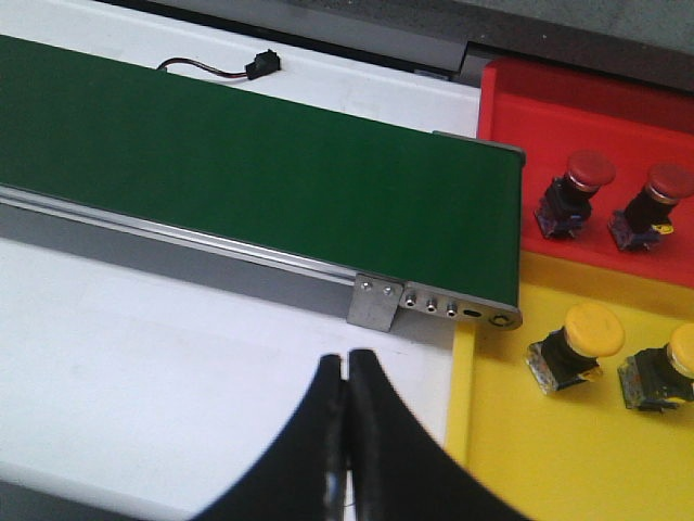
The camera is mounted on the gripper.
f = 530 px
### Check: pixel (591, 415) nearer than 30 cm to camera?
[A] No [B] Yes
A

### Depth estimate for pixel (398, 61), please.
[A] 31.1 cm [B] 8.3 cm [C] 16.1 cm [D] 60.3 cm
D

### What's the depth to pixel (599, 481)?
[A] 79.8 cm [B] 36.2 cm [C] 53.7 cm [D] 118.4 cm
B

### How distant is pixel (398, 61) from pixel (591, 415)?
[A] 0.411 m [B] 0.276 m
A

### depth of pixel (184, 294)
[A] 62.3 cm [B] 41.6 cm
B

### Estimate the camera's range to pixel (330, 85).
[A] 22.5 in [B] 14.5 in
A

